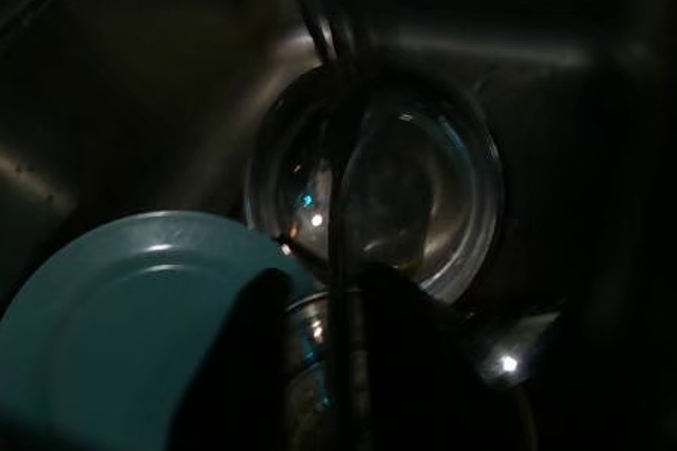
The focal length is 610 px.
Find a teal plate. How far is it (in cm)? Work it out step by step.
Location: (103, 339)
Opposite edges: (39, 441), (225, 219)
Apparent span = √((225 - 39)² + (441 - 219)²) = 290 px
True span ≈ 17.3 cm
Distance = focal length × true span / apparent span = 610 × 17.3 / 290 = 36.4 cm
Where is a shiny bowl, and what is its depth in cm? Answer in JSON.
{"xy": [422, 195], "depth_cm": 35.4}
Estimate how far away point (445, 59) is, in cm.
51.2
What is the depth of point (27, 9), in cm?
34.0
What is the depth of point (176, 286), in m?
0.394
